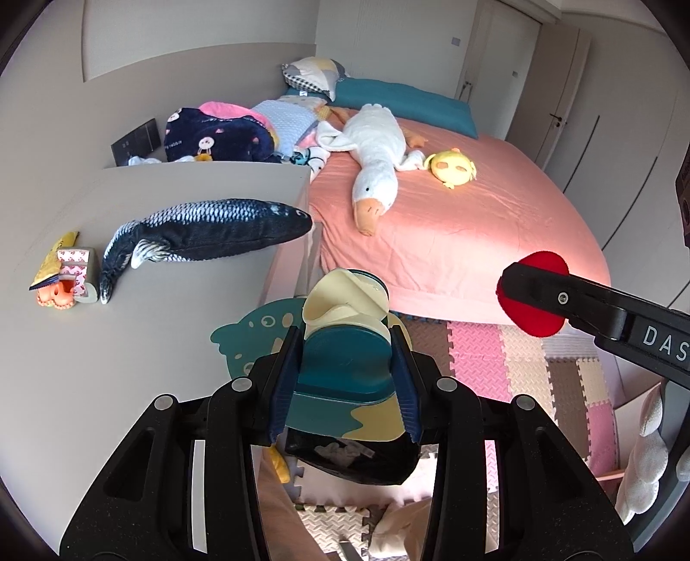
Camera distance of the surface at <473, 275>? I need it in inches. Number only.
35.2
whats closer to the camera the surface at <207, 218> or the surface at <464, 430>
surface at <464, 430>
Please determine how far apart the surface at <464, 430> and the surface at <485, 99> are. I need it in inches. Number only.
179.3
Estimate how far from the lens the surface at <431, 388> is. I need it in inches. Number only.
3.0
In three-dimensional space, how far apart are the surface at <207, 218> and the surface at <194, 247>? I need it in inches. Number only.
1.1
From where this photo was taken, how far away is the surface at <485, 99>? I need it in inches. Number only.
119.2
Which one is closer to the lens, the surface at <300, 386> or the surface at <194, 247>, in this image?
surface at <300, 386>
